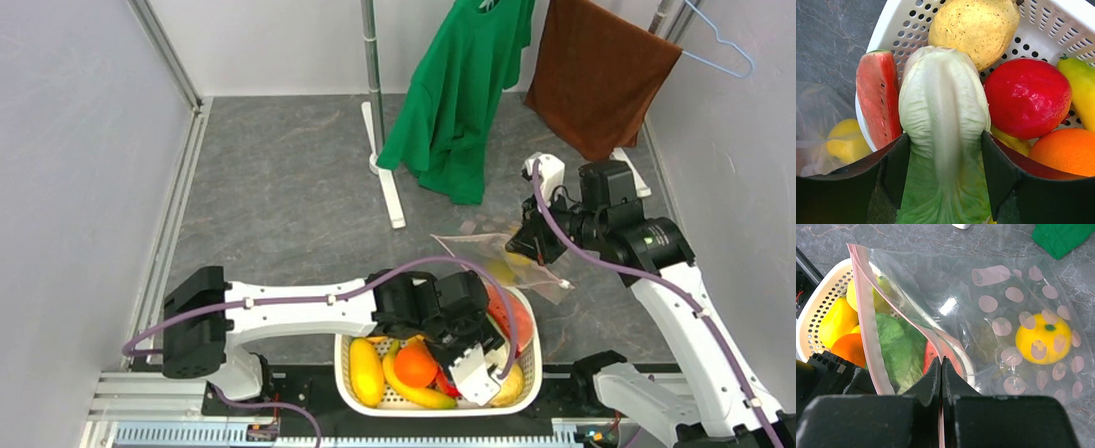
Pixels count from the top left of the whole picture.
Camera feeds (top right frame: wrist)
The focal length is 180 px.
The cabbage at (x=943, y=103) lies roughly 4.0 centimetres from the fingertips.
